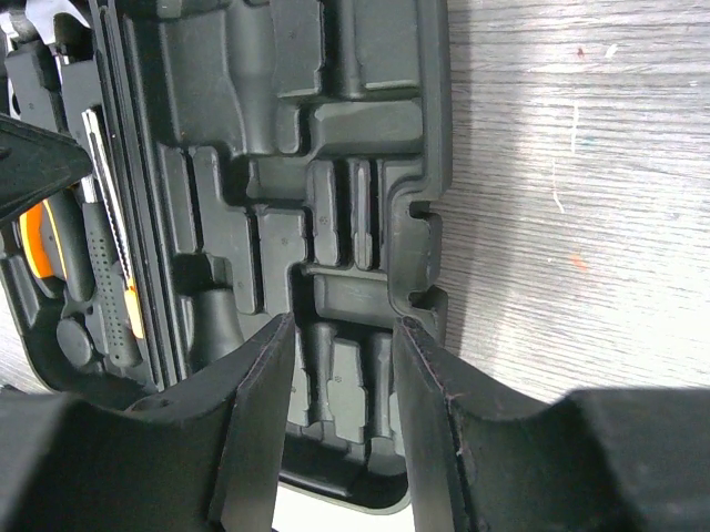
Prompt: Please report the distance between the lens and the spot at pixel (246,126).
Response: 19.4 cm.

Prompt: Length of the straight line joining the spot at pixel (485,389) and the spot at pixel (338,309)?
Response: 12.7 cm.

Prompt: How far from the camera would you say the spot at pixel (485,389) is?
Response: 8.1 cm.

